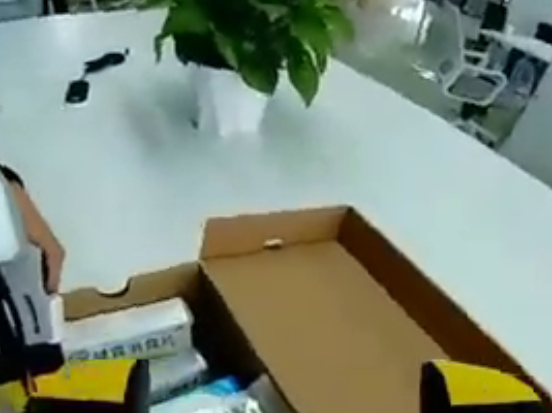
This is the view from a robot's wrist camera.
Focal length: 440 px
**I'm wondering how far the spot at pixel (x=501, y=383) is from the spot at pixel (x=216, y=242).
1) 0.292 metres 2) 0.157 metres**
1

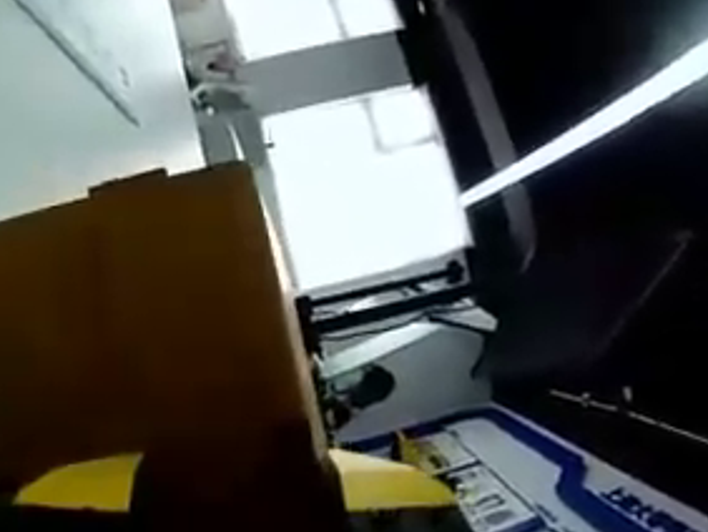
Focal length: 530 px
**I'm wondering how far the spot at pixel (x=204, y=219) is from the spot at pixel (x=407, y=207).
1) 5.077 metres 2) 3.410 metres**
1

